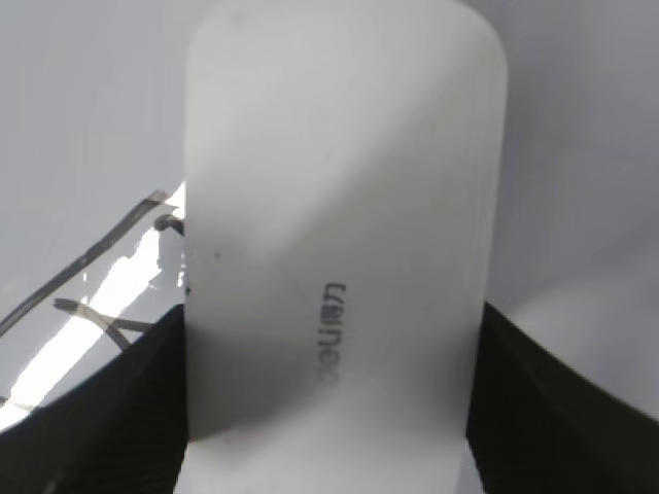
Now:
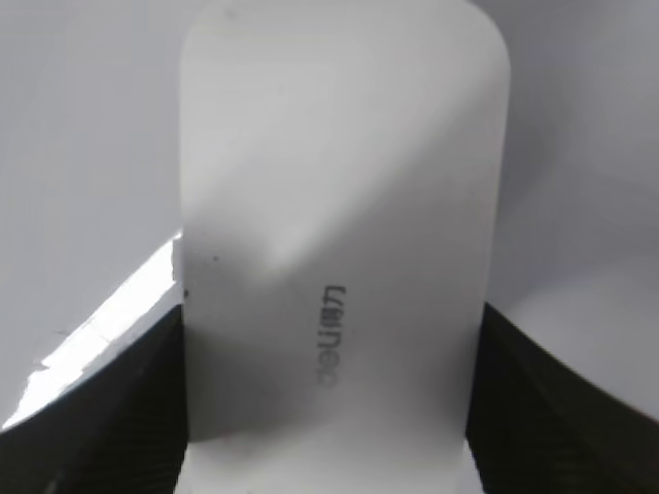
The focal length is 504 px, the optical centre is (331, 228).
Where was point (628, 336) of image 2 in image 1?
hidden
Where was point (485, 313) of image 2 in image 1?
on the gripper
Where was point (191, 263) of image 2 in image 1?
moved
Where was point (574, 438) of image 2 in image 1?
on the gripper
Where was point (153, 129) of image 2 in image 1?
out of view
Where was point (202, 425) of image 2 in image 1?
moved
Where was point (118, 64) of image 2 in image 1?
out of view
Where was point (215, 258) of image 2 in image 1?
moved
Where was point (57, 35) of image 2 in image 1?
out of view
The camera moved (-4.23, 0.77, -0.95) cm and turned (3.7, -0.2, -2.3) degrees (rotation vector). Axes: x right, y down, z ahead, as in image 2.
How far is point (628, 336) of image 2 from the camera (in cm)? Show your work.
Same point in image 1: hidden, so can't triangulate
Depth ≈ 15.4 cm
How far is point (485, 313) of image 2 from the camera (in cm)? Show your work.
Same point in image 1: it moves with the camera, so can't triangulate
Depth ≈ 10.9 cm
